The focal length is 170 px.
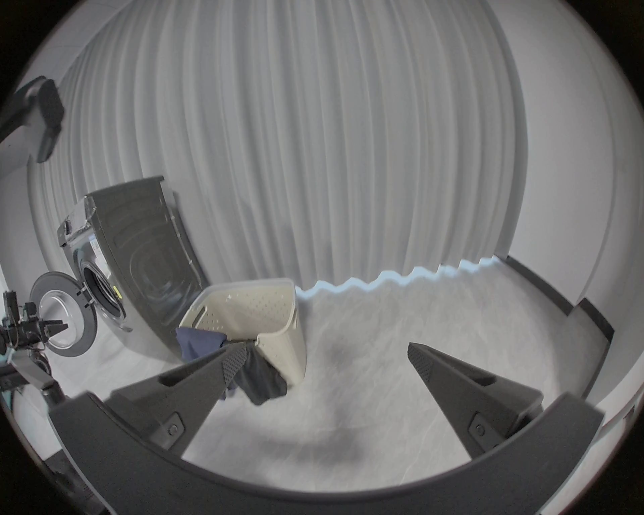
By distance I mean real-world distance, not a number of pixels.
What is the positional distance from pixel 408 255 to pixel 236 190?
1.043m

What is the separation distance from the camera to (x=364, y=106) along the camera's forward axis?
0.605 m

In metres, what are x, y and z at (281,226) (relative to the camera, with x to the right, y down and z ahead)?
(-0.213, -0.164, 0.895)

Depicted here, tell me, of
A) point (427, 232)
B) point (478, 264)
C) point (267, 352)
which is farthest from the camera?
point (478, 264)

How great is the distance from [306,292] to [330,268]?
0.748ft

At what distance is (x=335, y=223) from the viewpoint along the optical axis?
883 millimetres

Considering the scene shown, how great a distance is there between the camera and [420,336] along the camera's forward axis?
2.293ft

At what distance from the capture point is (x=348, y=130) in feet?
2.189

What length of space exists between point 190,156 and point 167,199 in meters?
0.266

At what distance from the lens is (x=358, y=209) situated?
870 mm

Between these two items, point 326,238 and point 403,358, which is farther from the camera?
point 326,238

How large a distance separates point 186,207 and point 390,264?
1238 mm

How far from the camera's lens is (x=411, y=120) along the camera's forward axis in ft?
2.056

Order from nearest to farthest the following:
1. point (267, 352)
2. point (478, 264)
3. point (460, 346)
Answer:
point (267, 352) < point (460, 346) < point (478, 264)

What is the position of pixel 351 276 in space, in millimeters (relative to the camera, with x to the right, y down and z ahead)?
(182, 120, 1078)

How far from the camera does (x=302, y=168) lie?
0.754m

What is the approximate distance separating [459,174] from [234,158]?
3.844 feet

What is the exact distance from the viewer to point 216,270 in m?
1.010

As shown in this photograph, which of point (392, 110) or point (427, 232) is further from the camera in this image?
point (427, 232)

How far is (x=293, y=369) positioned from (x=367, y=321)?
1.481 feet

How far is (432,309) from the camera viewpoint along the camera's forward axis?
826 mm

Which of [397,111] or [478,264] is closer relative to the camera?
[397,111]

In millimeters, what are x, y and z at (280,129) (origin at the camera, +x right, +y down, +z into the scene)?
(-183, -555, 640)
